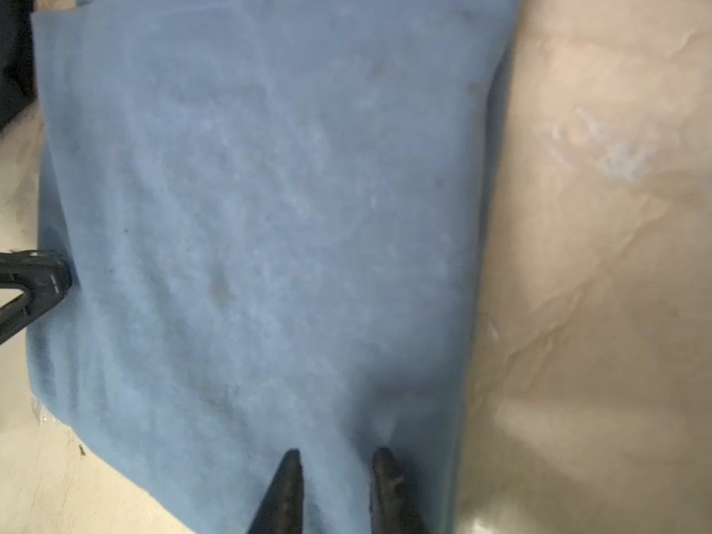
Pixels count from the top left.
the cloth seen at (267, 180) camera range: 113 millimetres
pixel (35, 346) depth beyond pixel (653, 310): 117 millimetres
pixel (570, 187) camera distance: 95 millimetres
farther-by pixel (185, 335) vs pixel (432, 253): 31 millimetres
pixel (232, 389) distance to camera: 125 millimetres
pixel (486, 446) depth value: 106 millimetres
